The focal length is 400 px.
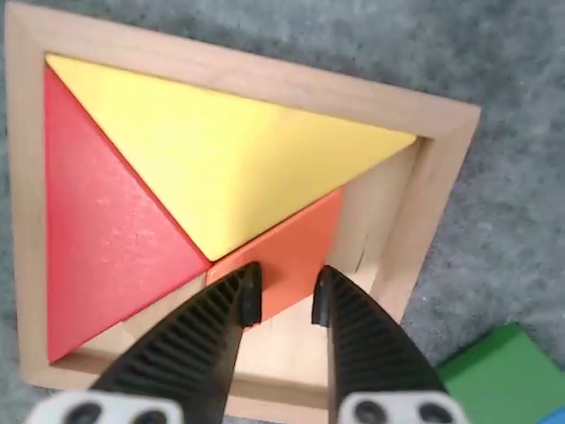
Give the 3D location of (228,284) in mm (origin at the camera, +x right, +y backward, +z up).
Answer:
(-17, -109, -20)

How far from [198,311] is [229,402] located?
2.34 inches

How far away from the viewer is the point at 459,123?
101mm

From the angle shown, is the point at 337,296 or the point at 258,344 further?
the point at 258,344

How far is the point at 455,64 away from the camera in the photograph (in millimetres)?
102

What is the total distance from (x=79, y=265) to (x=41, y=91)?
52mm

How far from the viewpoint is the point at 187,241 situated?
119mm

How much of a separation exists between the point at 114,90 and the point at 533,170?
0.12 metres

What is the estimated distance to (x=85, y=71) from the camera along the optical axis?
9.9 centimetres

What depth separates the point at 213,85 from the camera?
99 millimetres

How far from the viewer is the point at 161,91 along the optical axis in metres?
0.10

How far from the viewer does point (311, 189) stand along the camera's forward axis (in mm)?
111

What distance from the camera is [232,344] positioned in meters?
0.10

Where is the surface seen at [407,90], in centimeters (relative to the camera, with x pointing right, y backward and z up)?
(2.8, -9.7, 3.0)

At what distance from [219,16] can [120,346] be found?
0.369 feet

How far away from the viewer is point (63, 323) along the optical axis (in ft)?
0.43

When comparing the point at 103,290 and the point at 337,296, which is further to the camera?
the point at 103,290

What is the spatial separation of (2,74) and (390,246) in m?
0.12

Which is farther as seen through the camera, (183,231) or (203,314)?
(183,231)

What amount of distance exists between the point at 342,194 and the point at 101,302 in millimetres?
84

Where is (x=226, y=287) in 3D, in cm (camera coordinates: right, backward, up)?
(-1.8, -10.8, -2.0)
